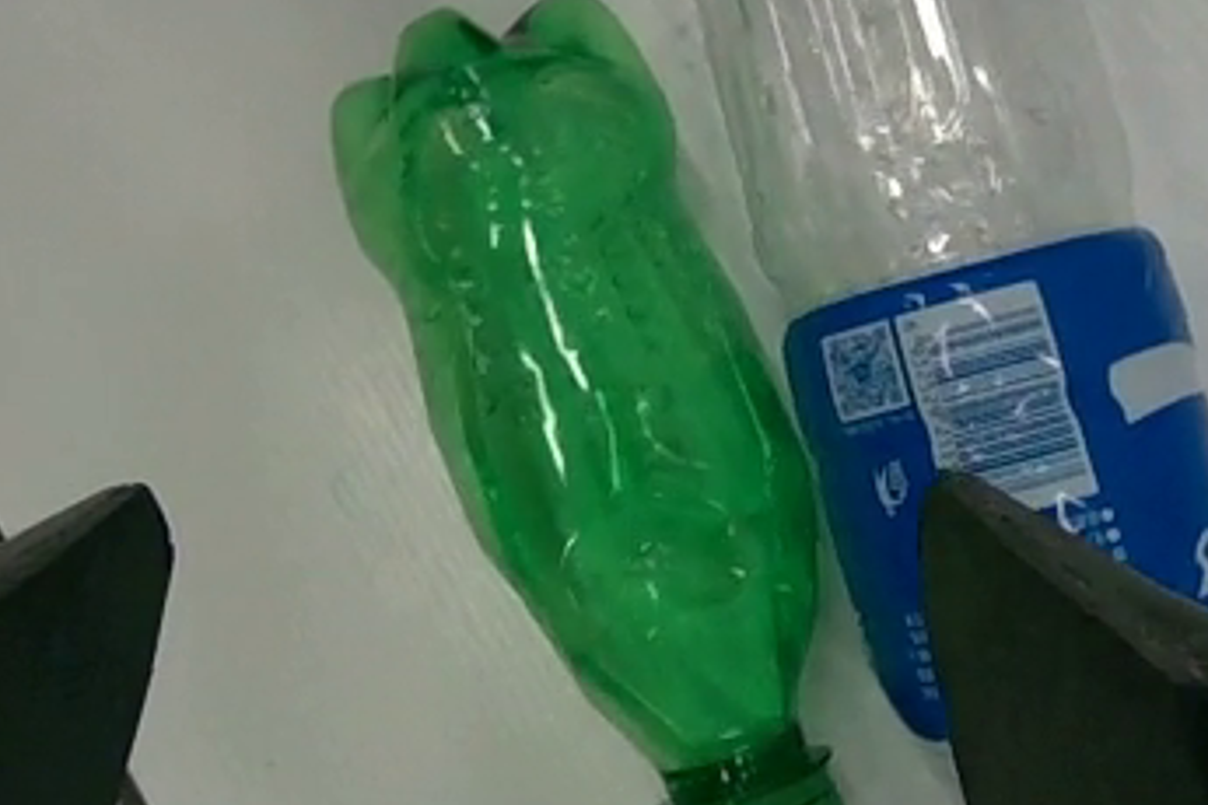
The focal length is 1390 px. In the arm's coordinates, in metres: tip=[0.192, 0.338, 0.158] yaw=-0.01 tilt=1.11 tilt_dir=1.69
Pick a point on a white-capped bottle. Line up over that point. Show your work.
White-capped bottle: pixel (989, 320)
Where the gripper would land: (703, 554)
Gap right in the image ≈ 0.049 m
Gap up in the image ≈ 0.030 m
Image right, in the arm's axes = (cos(yaw), sin(yaw)) = (cos(-0.01), sin(-0.01)) = (1.000, -0.010)
Image up, in the arm's axes = (-sin(yaw), cos(yaw)) = (0.010, 1.000)
Move = gap right · image right + gap up · image up = 0.049 · (1.000, -0.010) + 0.030 · (0.010, 1.000) = (0.049, 0.030) m
Target = tip + move = (0.192, 0.338) + (0.049, 0.030) = (0.241, 0.368) m
Distance to move = √(0.049² + 0.030²) = 0.057 m
Lined up before the move (within 0.02 m)? 0.057 ≥ 0.02, so no
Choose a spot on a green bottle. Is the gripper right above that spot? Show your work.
Green bottle: pixel (625, 456)
Where the gripper would land: (703, 554)
Gap right in the image ≈ -0.011 m
Gap up in the image ≈ 0.017 m
Image right, in the arm's axes = (cos(yaw), sin(yaw)) = (cos(-0.01), sin(-0.01)) = (1.000, -0.010)
Image up, in the arm's axes = (-sin(yaw), cos(yaw)) = (0.010, 1.000)
Move = gap right · image right + gap up · image up = -0.011 · (1.000, -0.010) + 0.017 · (0.010, 1.000) = (-0.011, 0.017) m
Target = tip + move = (0.192, 0.338) + (-0.011, 0.017) = (0.181, 0.355) m
Distance to move = √((-0.011)² + 0.017²) = 0.02025 m
Lined up (within 0.02 m)? 0.02025 ≥ 0.02, so no
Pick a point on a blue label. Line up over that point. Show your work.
Blue label: pixel (1038, 372)
Where the gripper would land: (703, 554)
Gap right in the image ≈ 0.056 m
Gap up in the image ≈ 0.023 m
Image right, in the arm's axes = (cos(yaw), sin(yaw)) = (cos(-0.01), sin(-0.01)) = (1.000, -0.010)
Image up, in the arm's axes = (-sin(yaw), cos(yaw)) = (0.010, 1.000)
Move = gap right · image right + gap up · image up = 0.056 · (1.000, -0.010) + 0.023 · (0.010, 1.000) = (0.056, 0.022) m
Target = tip + move = (0.192, 0.338) + (0.056, 0.022) = (0.248, 0.360) m
Distance to move = √(0.056² + 0.022²) = 0.060 m
Lined up before the move (within 0.02 m)? 0.060 ≥ 0.02, so no
